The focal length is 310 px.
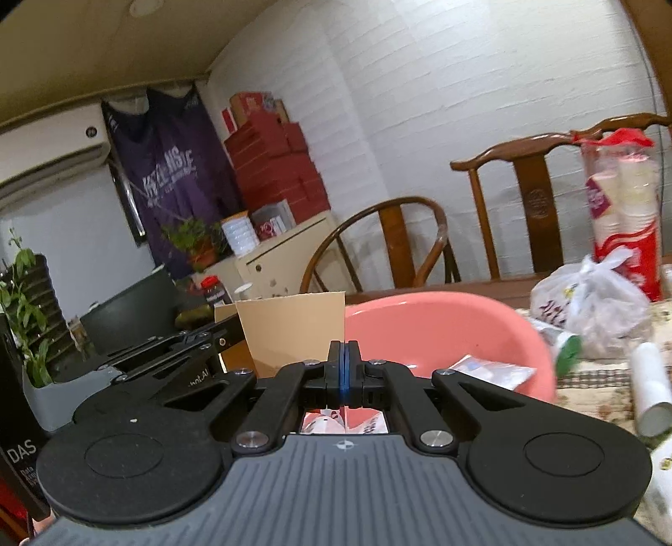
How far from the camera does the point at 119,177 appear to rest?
4.391ft

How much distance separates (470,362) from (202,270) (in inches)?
50.07

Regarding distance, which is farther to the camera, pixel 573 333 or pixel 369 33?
pixel 369 33

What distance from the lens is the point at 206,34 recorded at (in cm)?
123.5

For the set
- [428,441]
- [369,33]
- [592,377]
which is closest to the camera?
[428,441]

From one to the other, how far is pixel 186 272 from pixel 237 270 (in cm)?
44.9

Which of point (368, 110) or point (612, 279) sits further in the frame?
point (368, 110)

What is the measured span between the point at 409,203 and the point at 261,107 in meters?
0.85

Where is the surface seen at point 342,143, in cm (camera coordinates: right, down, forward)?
(-2.0, -63.4, 146.9)

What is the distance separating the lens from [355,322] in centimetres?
42.8

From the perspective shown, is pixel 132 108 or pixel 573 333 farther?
pixel 132 108

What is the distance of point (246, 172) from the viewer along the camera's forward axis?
1413 mm

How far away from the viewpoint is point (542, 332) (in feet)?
0.97

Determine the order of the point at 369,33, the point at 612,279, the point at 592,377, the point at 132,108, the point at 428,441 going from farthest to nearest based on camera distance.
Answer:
1. the point at 132,108
2. the point at 369,33
3. the point at 612,279
4. the point at 592,377
5. the point at 428,441

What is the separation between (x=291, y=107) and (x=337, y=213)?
2.086 ft

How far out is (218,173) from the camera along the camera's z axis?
5.473ft

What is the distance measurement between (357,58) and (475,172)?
0.82 m

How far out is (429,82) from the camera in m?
1.09

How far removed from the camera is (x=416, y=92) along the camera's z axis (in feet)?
3.76

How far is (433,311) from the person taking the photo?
0.37 meters

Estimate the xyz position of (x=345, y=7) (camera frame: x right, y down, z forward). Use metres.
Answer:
(-0.007, -1.233, 1.082)

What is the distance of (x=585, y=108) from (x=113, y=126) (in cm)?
215.4

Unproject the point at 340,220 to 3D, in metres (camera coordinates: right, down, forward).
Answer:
(-0.034, -0.272, 1.642)
